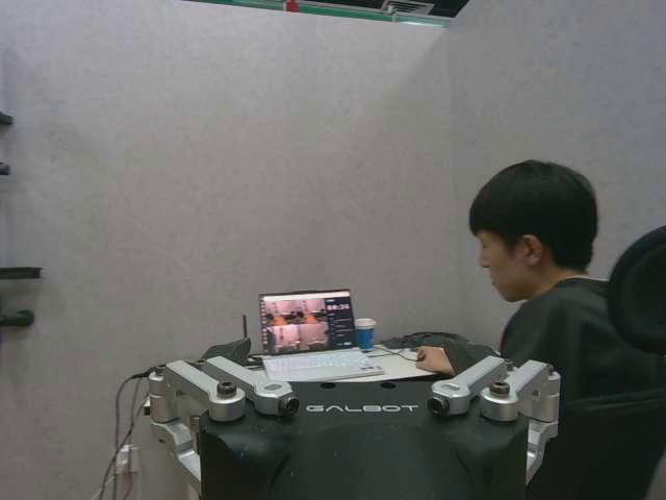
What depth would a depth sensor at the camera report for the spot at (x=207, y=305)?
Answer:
5.3 ft
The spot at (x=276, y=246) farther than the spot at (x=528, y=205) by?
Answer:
3.2 ft
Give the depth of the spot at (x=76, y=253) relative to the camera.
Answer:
4.9 ft
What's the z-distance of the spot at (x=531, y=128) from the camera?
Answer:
4.6 ft
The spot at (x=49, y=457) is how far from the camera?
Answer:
4.8 ft
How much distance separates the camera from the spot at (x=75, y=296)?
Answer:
4.9 ft
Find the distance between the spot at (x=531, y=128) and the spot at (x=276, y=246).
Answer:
3.4 ft
